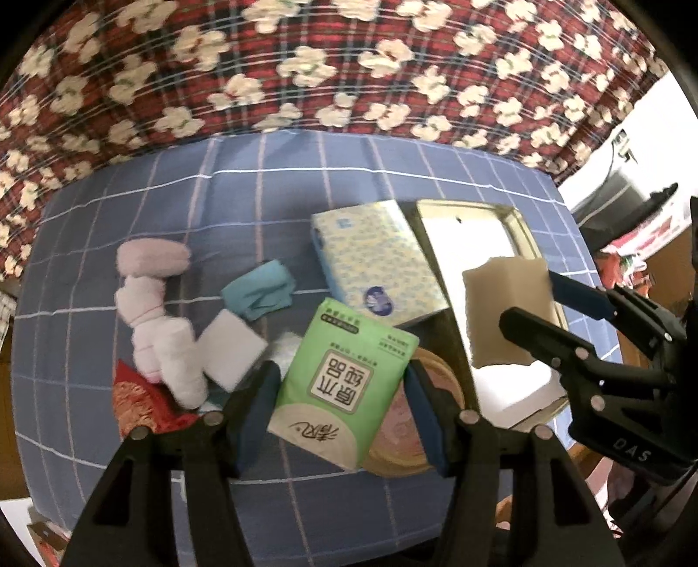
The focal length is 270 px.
Operator: Tell me the distance between the green tissue pack at (343,387) and the teal cloth at (259,294).
Robot: 17.1 cm
Operator: Which one is closer to the lens, the teal cloth at (259,294) or the green tissue pack at (343,387), in this image?
Robot: the green tissue pack
Operator: Give the depth of the surface at (327,428) relative to the camera.
Robot: 10.0 cm
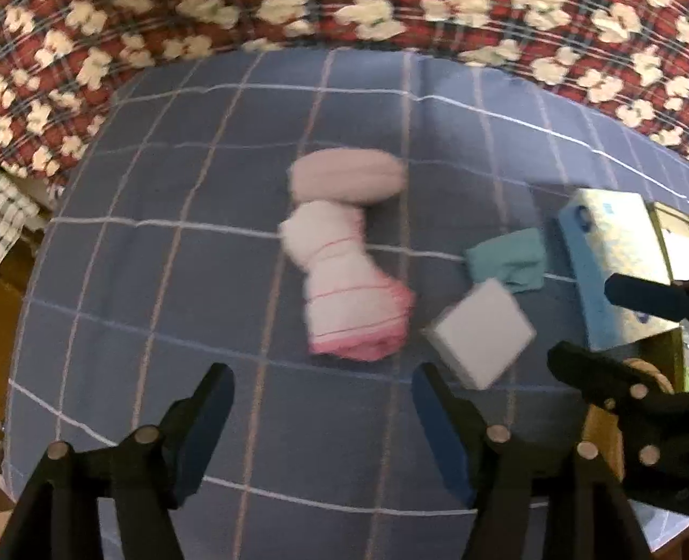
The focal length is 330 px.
Operator: Tell me the distance between the pink-and-white rolled sock at (350,288) and the blue checked cloth at (181,305).
Robot: 13.0 cm
Operator: Which one is closer to the lens, the blue checked cloth at (181,305) or the surface at (158,507), in this image?
Robot: the surface at (158,507)
Operator: Give the depth of the surface at (560,70) relative to the camera.
Robot: 29.8 cm
